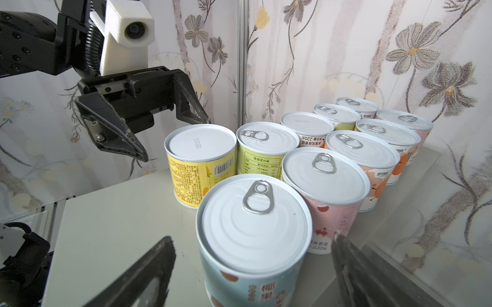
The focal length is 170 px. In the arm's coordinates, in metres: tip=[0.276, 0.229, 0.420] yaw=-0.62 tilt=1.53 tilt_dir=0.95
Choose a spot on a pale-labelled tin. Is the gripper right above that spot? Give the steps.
Pale-labelled tin: at (253, 215)
Going straight down, the gripper lands at: (250, 251)
Error right in the image ≈ 0.002 m
Error up in the image ≈ 0.023 m
Image right, in the arm's axes = (cos(yaw), sin(yaw)) = (cos(-0.62), sin(-0.62)) = (0.814, -0.581)
Image up, in the arm's axes = (-sin(yaw), cos(yaw)) = (0.581, 0.814)
Move = error right × image right + error up × image up = 0.002 × (0.814, -0.581) + 0.023 × (0.581, 0.814) = (0.015, 0.018) m
New position = tip + move = (0.276, 0.229) + (0.015, 0.018) = (0.291, 0.247) m
Distance to move = √(0.015² + 0.018²) = 0.023 m
Lined up (within 0.02 m)? 0.023 ≥ 0.02, so no
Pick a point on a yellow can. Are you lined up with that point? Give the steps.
Yellow can: at (200, 145)
Going straight down, the gripper lands at: (250, 251)
Error right in the image ≈ -0.053 m
Error up in the image ≈ 0.105 m
Image right, in the arm's axes = (cos(yaw), sin(yaw)) = (cos(-0.62), sin(-0.62)) = (0.814, -0.581)
Image up, in the arm's axes = (-sin(yaw), cos(yaw)) = (0.581, 0.814)
Move = error right × image right + error up × image up = -0.053 × (0.814, -0.581) + 0.105 × (0.581, 0.814) = (0.018, 0.116) m
New position = tip + move = (0.276, 0.229) + (0.018, 0.116) = (0.294, 0.345) m
Distance to move = √(0.018² + 0.116²) = 0.117 m
Lined up (within 0.02 m)? 0.117 ≥ 0.02, so no
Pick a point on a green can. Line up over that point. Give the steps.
Green can: at (267, 140)
Going straight down, the gripper lands at: (250, 251)
Error right in the image ≈ 0.020 m
Error up in the image ≈ 0.125 m
Image right, in the arm's axes = (cos(yaw), sin(yaw)) = (cos(-0.62), sin(-0.62)) = (0.814, -0.581)
Image up, in the arm's axes = (-sin(yaw), cos(yaw)) = (0.581, 0.814)
Move = error right × image right + error up × image up = 0.020 × (0.814, -0.581) + 0.125 × (0.581, 0.814) = (0.089, 0.090) m
New position = tip + move = (0.276, 0.229) + (0.089, 0.090) = (0.365, 0.319) m
Distance to move = √(0.089² + 0.090²) = 0.127 m
Lined up already (within 0.02 m)? 0.127 ≥ 0.02, so no
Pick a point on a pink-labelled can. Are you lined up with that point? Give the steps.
Pink-labelled can: at (328, 179)
Going straight down, the gripper lands at: (250, 251)
Error right in the image ≈ 0.069 m
Error up in the image ≈ 0.062 m
Image right, in the arm's axes = (cos(yaw), sin(yaw)) = (cos(-0.62), sin(-0.62)) = (0.814, -0.581)
Image up, in the arm's axes = (-sin(yaw), cos(yaw)) = (0.581, 0.814)
Move = error right × image right + error up × image up = 0.069 × (0.814, -0.581) + 0.062 × (0.581, 0.814) = (0.092, 0.010) m
New position = tip + move = (0.276, 0.229) + (0.092, 0.010) = (0.368, 0.239) m
Distance to move = √(0.092² + 0.010²) = 0.093 m
Lined up (within 0.02 m)? 0.093 ≥ 0.02, so no
